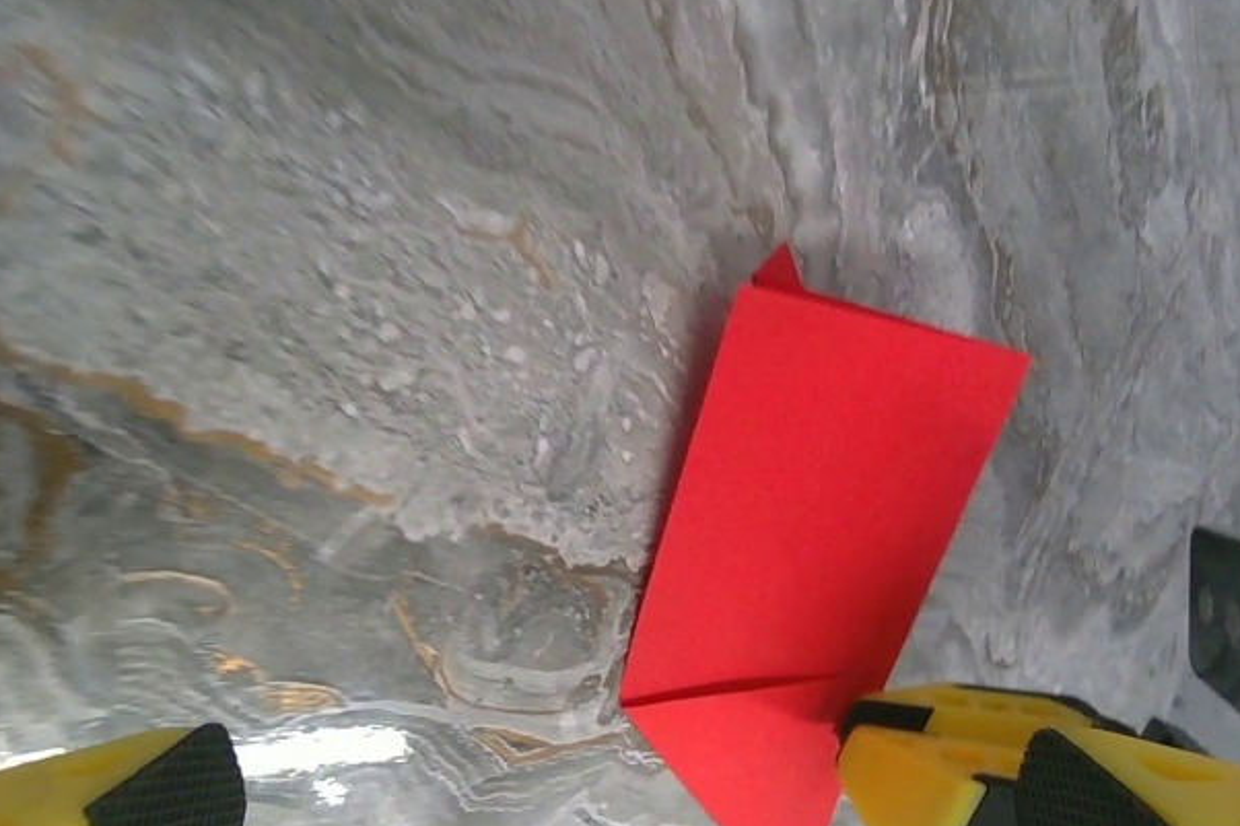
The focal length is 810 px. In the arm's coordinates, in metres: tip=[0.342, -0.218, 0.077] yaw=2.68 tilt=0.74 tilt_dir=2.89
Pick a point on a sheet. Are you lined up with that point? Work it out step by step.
Sheet: at (812, 491)
Where the gripper would land, going straight down: (379, 590)
Error right in the picture: about 0.109 m
Error up in the picture: about -0.003 m
Picture right, in the arm's axes = (cos(yaw), sin(yaw)) = (cos(2.68), sin(2.68)) = (-0.895, 0.445)
Picture up, in the arm's axes = (-sin(yaw), cos(yaw)) = (-0.445, -0.895)
Move = error right * picture right + error up * picture up = 0.109 * (-0.895, 0.445) + (-0.003) * (-0.445, -0.895) = (-0.096, 0.051) m
New position = tip + move = (0.342, -0.218) + (-0.096, 0.051) = (0.246, -0.167) m
Length of the move = sqrt((-0.096)^2 + 0.051^2) = 0.109 m
Lined up (within 0.02 m)? 0.109 >= 0.02, so no
